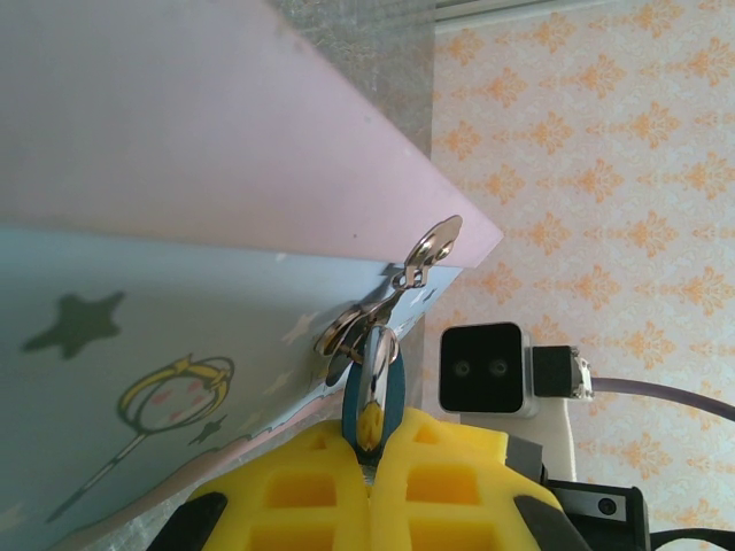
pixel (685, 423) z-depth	557 mm
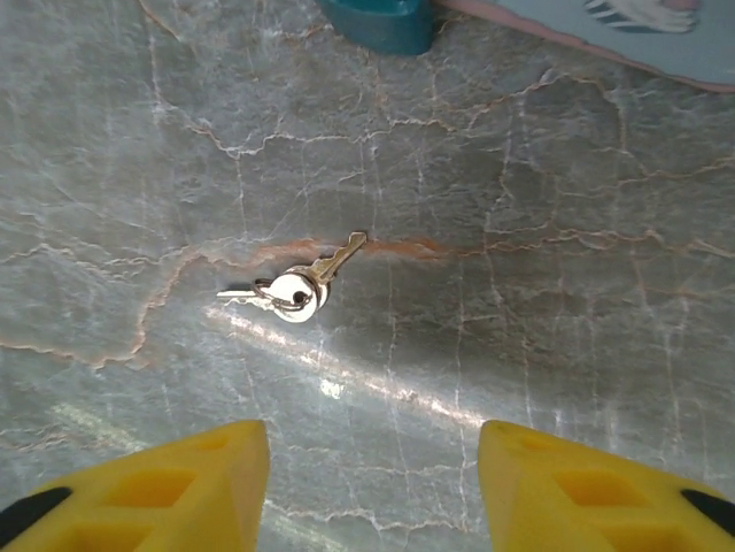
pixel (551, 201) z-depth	109 mm
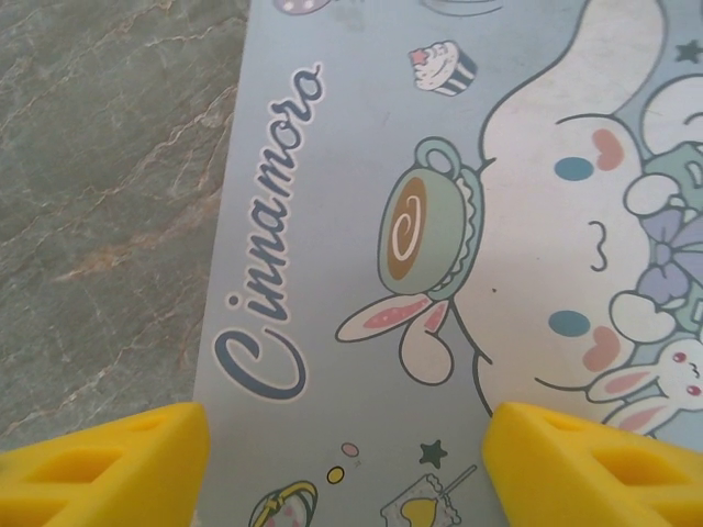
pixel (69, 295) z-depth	195 mm
